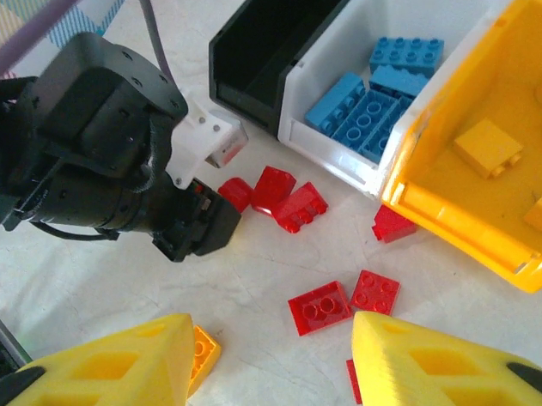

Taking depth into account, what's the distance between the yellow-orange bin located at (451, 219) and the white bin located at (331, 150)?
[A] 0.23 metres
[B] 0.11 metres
[B] 0.11 metres
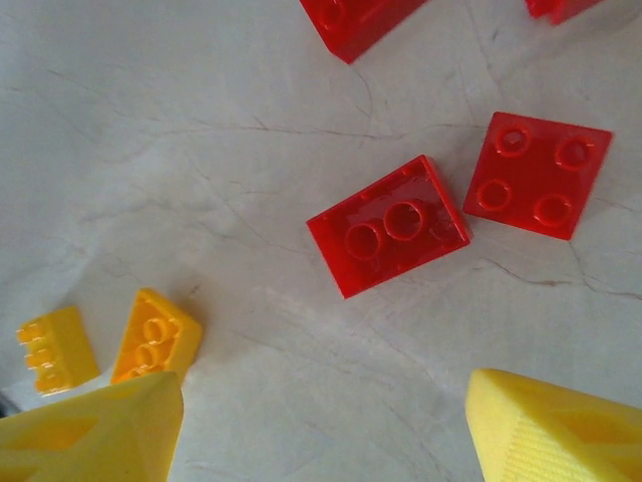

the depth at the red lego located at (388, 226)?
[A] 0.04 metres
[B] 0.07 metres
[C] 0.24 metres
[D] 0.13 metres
[D] 0.13 metres
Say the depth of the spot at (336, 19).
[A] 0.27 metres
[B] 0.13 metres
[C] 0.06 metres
[B] 0.13 metres
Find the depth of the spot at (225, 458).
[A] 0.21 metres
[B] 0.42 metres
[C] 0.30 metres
[A] 0.21 metres
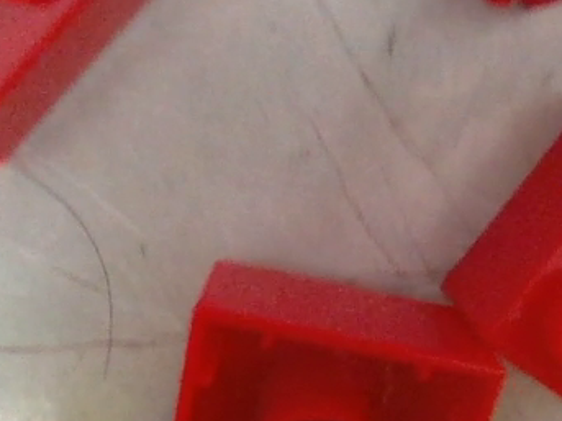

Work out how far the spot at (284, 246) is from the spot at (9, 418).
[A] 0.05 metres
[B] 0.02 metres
[A] 0.05 metres
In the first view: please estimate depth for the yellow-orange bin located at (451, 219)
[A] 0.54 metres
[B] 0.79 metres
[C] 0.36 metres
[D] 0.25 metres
[D] 0.25 metres
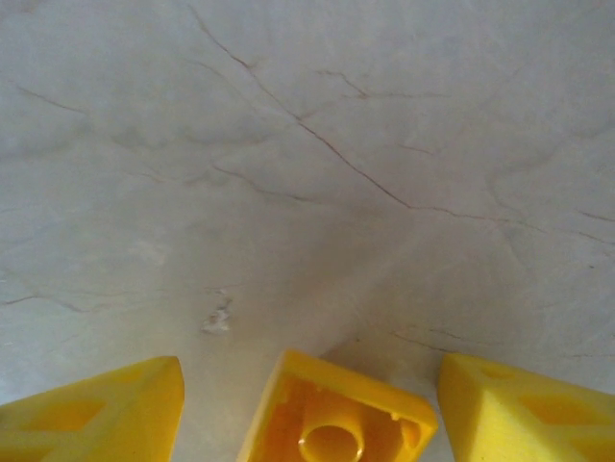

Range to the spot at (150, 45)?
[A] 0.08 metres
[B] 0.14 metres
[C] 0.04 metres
[A] 0.08 metres
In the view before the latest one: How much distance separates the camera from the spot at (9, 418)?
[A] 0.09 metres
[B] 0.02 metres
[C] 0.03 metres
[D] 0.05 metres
[A] 0.09 metres
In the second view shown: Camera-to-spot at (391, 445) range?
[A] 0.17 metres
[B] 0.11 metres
[A] 0.17 metres
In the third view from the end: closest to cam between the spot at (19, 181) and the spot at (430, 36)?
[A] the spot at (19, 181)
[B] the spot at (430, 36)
[B] the spot at (430, 36)
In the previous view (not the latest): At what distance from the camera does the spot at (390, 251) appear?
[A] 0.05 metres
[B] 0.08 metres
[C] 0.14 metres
[B] 0.08 metres
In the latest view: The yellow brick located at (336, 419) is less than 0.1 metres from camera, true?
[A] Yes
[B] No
[A] Yes
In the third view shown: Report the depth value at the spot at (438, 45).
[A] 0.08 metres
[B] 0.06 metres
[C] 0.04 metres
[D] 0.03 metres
[A] 0.08 metres
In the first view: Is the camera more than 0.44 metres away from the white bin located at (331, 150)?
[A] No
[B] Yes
[A] No
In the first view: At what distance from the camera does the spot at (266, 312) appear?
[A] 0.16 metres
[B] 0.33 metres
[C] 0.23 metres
[B] 0.33 metres
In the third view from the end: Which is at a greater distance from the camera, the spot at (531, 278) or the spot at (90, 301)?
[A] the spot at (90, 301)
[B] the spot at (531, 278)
[A] the spot at (90, 301)
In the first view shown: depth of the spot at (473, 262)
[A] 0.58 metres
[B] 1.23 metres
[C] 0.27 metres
[C] 0.27 metres
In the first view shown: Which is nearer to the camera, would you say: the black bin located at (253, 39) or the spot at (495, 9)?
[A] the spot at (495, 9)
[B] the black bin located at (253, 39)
[A] the spot at (495, 9)
